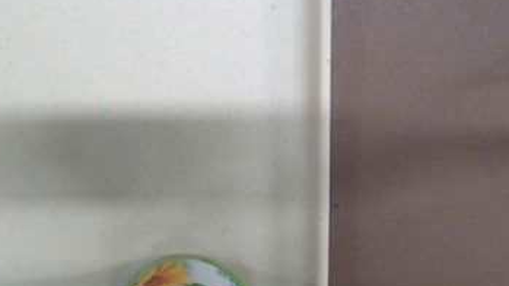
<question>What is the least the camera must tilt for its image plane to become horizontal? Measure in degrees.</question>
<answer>About 10°.</answer>
